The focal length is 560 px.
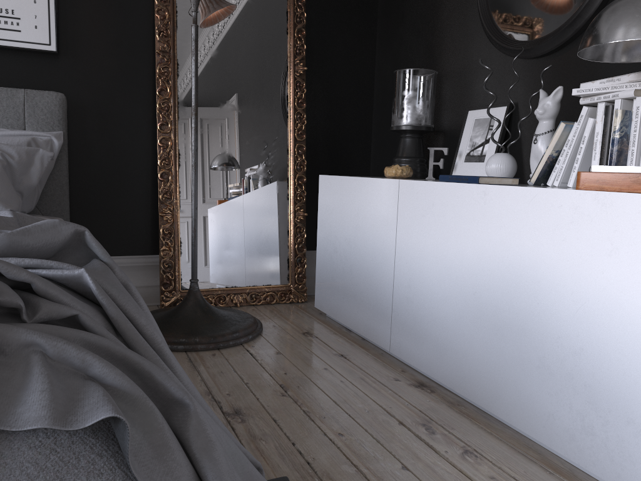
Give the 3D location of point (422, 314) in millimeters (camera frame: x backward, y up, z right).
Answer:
(-2458, -279, 450)

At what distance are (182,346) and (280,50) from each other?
208 centimetres

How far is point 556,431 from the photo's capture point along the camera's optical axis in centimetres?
178

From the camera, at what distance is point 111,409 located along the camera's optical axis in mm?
933

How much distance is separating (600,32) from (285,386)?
1713 millimetres

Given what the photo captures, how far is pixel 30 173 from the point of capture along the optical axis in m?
2.81

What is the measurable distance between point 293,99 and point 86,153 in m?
1.36

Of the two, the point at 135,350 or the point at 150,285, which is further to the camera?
the point at 150,285

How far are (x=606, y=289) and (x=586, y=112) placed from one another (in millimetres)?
743

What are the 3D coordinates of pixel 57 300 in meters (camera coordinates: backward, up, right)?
(-1.12, -0.10, -0.53)

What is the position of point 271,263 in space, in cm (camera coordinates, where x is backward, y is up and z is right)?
(-375, -8, -33)

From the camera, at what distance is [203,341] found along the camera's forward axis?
279 centimetres

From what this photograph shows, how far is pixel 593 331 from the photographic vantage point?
1.65 m

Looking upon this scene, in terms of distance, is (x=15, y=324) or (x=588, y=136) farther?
(x=588, y=136)

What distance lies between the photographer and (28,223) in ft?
7.30

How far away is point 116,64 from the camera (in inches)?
132

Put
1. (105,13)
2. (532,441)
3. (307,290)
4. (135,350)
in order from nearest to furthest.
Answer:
(135,350) → (532,441) → (105,13) → (307,290)

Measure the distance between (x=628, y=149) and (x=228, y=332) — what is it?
6.51 feet

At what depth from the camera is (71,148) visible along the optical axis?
10.9ft

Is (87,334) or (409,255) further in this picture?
(409,255)

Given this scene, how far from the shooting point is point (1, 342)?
3.11 ft

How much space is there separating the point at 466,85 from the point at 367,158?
1141 mm

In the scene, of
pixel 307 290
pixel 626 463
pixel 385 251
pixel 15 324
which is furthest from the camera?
pixel 307 290
